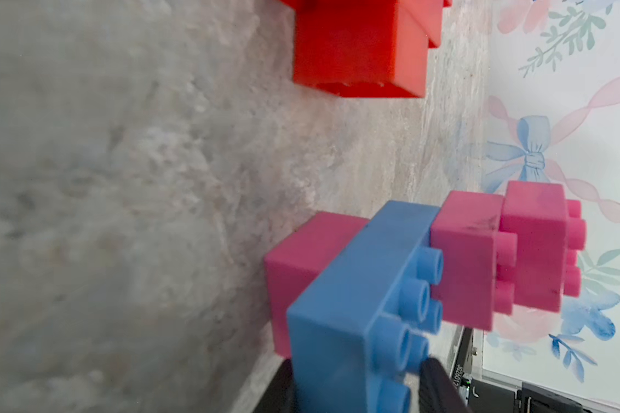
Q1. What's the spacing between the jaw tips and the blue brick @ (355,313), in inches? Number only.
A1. 1.2

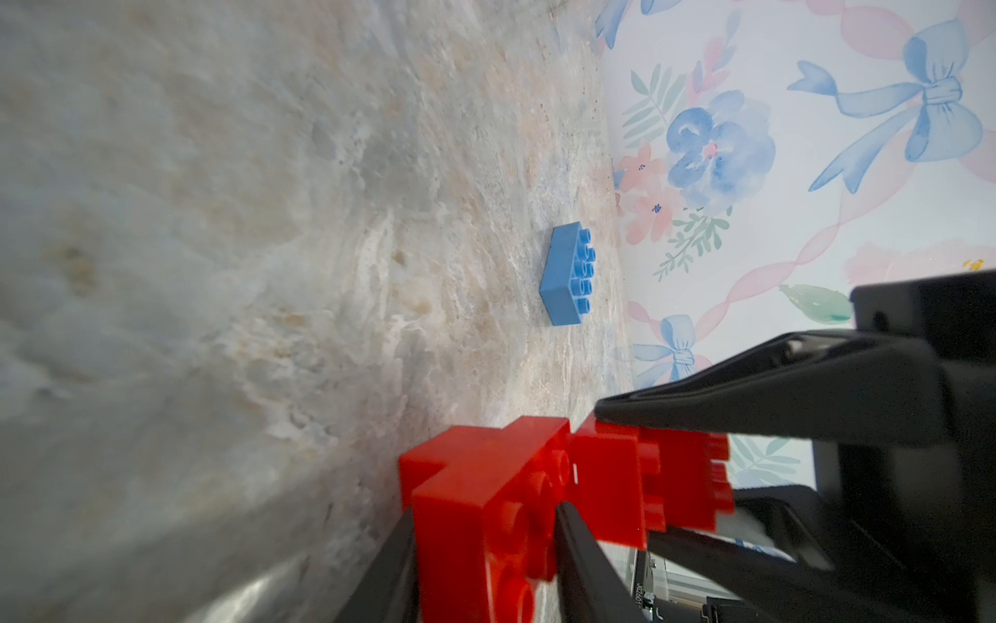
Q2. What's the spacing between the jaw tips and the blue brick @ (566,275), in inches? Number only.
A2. 5.8

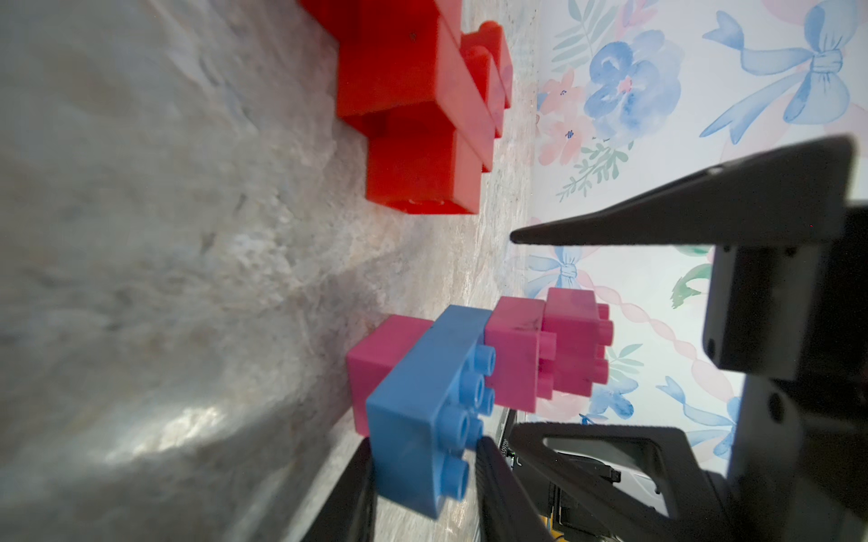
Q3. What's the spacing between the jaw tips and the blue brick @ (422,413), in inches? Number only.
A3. 1.2

